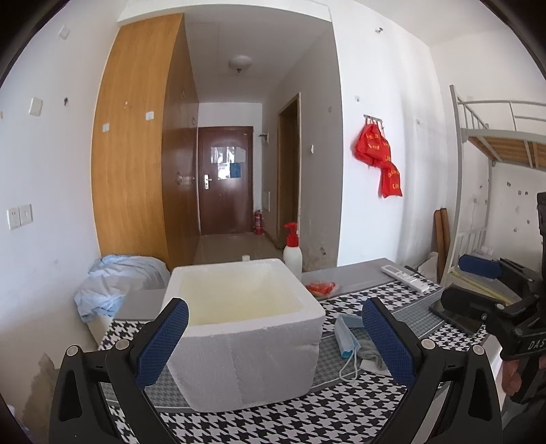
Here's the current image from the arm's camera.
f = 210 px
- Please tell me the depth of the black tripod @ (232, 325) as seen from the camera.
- Not in frame.
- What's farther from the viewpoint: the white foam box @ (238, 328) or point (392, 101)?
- Point (392, 101).
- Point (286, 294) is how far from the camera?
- 28 centimetres.
